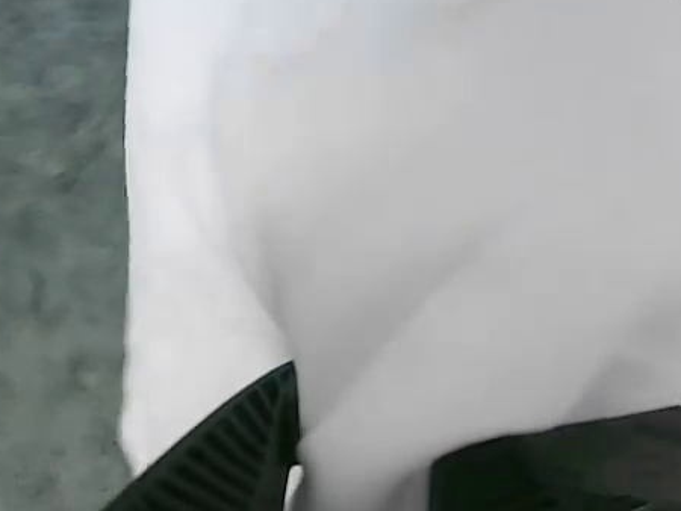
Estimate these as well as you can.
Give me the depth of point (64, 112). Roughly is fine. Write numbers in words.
twenty-five centimetres
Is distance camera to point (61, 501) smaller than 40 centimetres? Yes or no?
yes
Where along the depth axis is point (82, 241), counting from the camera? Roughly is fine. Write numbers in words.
twenty-six centimetres
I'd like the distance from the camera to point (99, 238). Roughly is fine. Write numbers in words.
twenty-six centimetres
